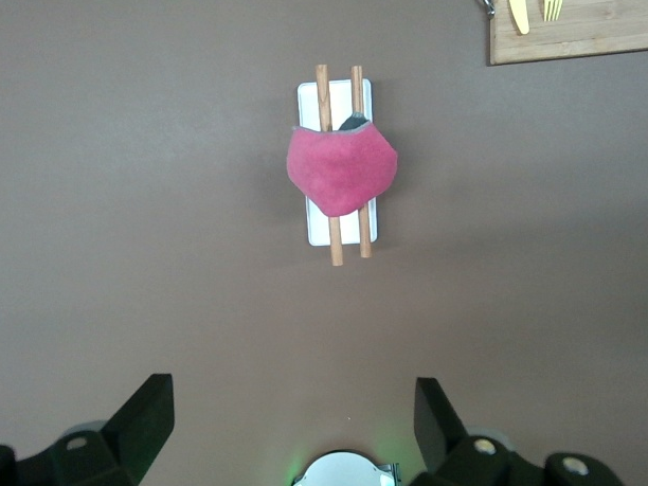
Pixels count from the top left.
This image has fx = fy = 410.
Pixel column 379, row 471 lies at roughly 72.7 cm from the camera.
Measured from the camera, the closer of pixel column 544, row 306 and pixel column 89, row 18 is pixel column 89, row 18.
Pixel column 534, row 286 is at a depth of 66.8 cm.
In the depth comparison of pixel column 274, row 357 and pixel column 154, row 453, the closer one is pixel column 154, row 453.
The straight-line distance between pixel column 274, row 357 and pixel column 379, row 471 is 28.6 cm.
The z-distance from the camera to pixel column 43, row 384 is 69.3 cm.
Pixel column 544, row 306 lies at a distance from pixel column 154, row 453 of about 68.4 cm.
